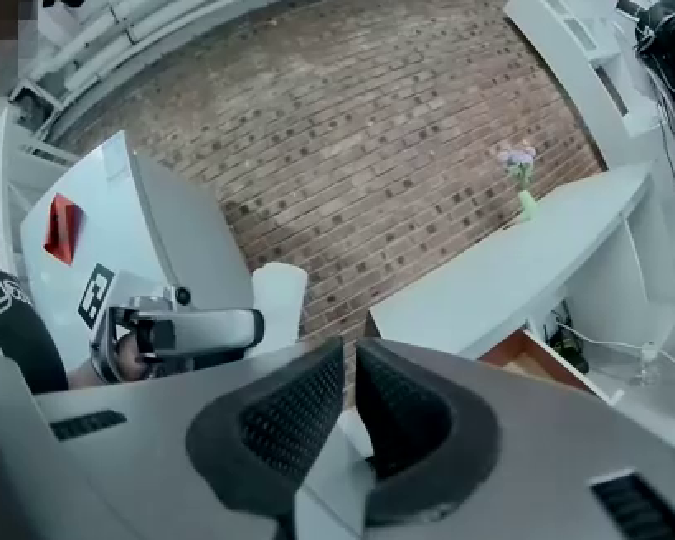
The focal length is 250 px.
The distance between the lens and the surface at column 319, row 222 is 1123mm.
The surface at column 519, row 118 sits 1085mm from the camera.
The actual distance between the surface at column 297, row 109 and the surface at column 428, row 293 is close to 1052mm.
Comparing how far the surface at column 428, row 293 and the surface at column 556, row 175 are from the camera, the farther is the surface at column 556, row 175.
The surface at column 281, row 179 sits 1098mm from the camera.
The distance from the camera to the surface at column 213, row 56 is 1011mm.
Measured from the camera, the surface at column 297, row 109 is 1062mm away.
